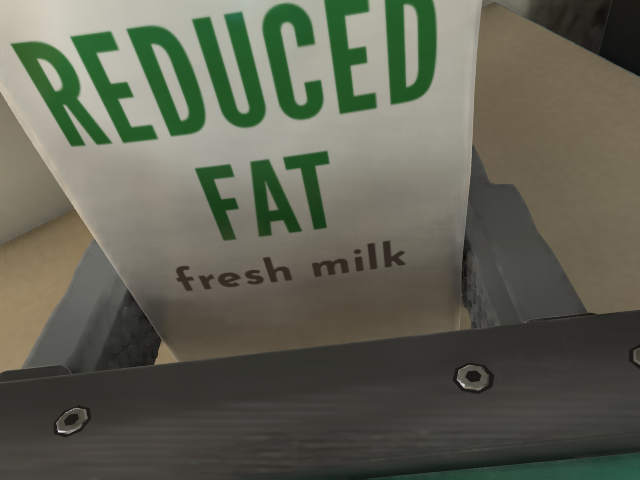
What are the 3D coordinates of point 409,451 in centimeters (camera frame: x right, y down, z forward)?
(1.0, 2.3, 6.4)

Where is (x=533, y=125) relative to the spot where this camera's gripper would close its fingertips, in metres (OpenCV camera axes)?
(0.135, -0.055, 0.198)

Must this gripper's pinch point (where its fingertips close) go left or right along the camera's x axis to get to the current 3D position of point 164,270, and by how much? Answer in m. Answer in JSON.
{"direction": "left", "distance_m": 0.025}

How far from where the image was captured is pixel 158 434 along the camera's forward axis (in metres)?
0.071

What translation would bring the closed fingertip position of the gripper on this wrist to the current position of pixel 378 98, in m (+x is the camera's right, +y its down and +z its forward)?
(0.012, -0.005, -0.082)

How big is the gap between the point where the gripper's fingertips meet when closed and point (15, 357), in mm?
219

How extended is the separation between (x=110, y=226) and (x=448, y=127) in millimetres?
57

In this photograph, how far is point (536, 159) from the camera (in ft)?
1.128

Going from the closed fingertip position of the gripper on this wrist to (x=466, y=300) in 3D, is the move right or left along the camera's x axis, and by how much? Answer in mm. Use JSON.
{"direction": "right", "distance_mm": 35}

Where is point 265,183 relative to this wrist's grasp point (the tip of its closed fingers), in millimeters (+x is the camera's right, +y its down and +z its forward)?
(-5, 6, -72)

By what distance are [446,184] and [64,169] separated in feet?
0.195

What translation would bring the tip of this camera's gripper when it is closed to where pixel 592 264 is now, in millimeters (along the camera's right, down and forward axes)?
(139, 27, 129)

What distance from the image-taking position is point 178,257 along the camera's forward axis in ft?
0.347

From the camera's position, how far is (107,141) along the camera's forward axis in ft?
0.281

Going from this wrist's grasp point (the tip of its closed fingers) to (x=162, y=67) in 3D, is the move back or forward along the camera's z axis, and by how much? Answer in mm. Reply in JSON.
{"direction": "back", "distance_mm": 88}

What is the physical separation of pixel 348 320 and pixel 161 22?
72 millimetres

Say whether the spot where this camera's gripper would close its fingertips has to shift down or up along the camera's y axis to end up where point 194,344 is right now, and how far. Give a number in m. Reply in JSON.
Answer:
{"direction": "down", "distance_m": 0.038}

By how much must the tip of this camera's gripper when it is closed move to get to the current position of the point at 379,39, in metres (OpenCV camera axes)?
(0.011, -0.010, -0.089)

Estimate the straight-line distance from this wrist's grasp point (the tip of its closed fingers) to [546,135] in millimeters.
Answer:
242

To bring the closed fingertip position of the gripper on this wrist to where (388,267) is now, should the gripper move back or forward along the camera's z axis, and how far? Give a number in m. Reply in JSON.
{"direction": "back", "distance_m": 0.053}
